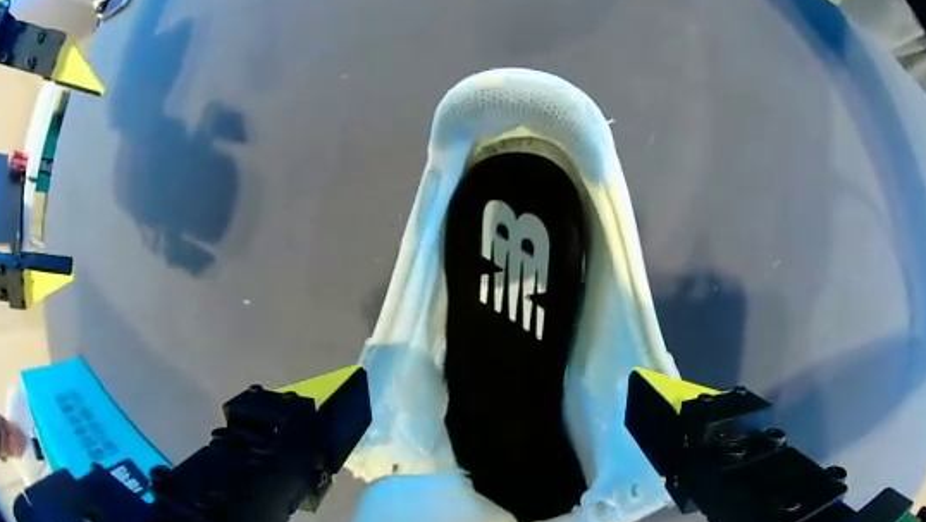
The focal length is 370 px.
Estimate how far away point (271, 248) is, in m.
0.206
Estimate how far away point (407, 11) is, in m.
0.206
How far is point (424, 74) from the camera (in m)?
0.204
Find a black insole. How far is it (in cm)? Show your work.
Location: (515, 228)
Endpoints: (448, 339), (574, 339)
Apparent span = 574 − 448 = 126 px
True span ≈ 5.6 cm
Distance = focal length × true span ÷ apparent span = 370 × 5.6 ÷ 126 = 16.4 cm
